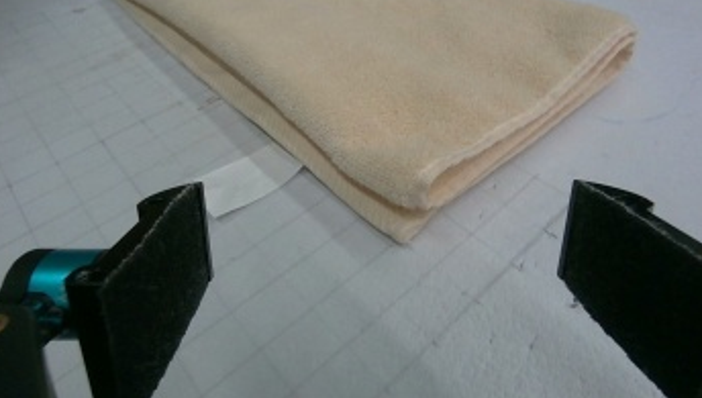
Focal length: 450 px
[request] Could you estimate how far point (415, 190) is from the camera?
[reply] Around 17.1 cm
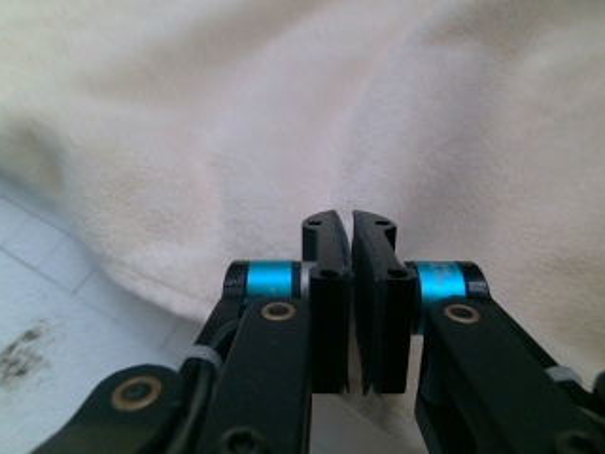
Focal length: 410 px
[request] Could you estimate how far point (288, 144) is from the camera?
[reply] Around 19.7 cm
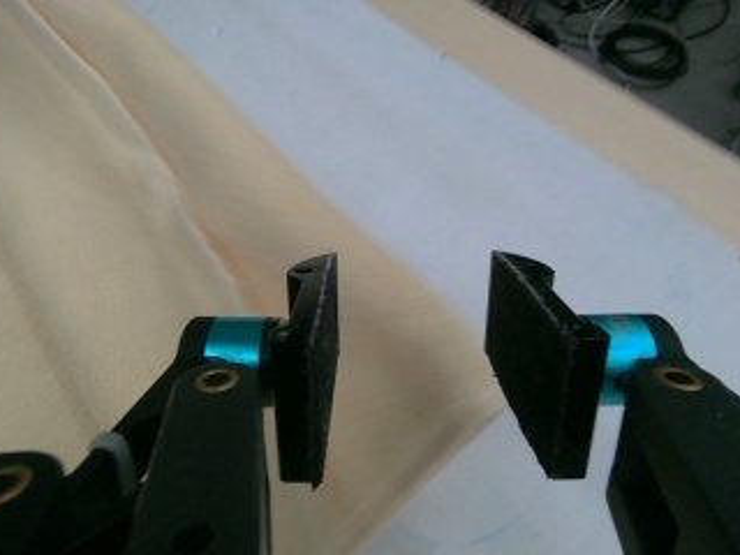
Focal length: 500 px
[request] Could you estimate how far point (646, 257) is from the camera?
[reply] Around 23.7 cm
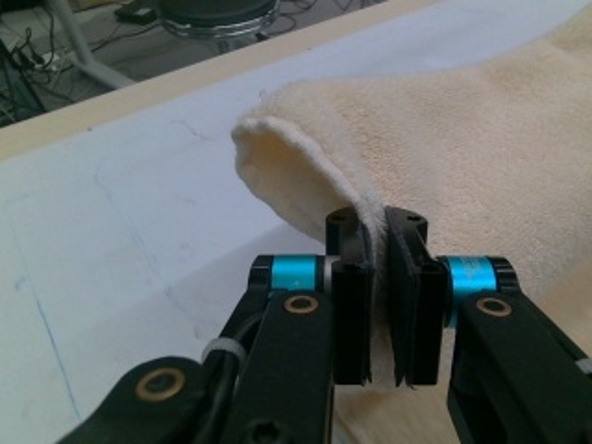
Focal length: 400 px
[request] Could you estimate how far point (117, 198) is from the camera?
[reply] Around 25.4 cm
